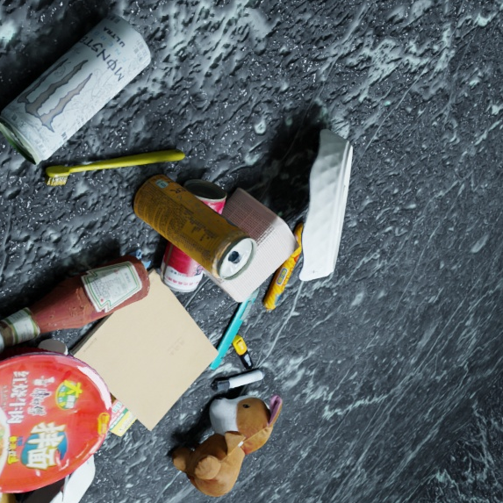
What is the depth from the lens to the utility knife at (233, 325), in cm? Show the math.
Opposite edges: (252, 293), (211, 370)
Real size across the line of sight ≈ 13.5 cm
Size in the image = √((252 − 211)² + (370 − 293)²) = 87 px
Focal length ≈ 810 px
Distance = focal length × real size / size in the image = 810 × 13.5 / 87 = 125.7 cm
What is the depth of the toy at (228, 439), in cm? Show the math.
Opposite edges: (277, 395), (201, 492)
Real size across the line of sight ≈ 20.7 cm
Size in the image = √((277 − 201)² + (492 − 395)²) = 123 px
Distance = focal length × real size / size in the image = 810 × 20.7 / 123 = 136.3 cm
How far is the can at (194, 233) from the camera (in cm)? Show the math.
Opposite edges: (139, 187), (246, 268)
Real size across the line of sight ≈ 14.9 cm
Size in the image = √((246 − 139)² + (268 − 187)²) = 134 px
Distance = focal length × real size / size in the image = 810 × 14.9 / 134 = 90.1 cm
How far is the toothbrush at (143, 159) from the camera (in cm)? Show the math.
Opposite edges: (45, 177), (185, 157)
Real size across the line of sight ≈ 15.0 cm
Size in the image = √((185 − 45)² + (177 − 157)²) = 141 px
Distance = focal length × real size / size in the image = 810 × 15.0 / 141 = 86.2 cm
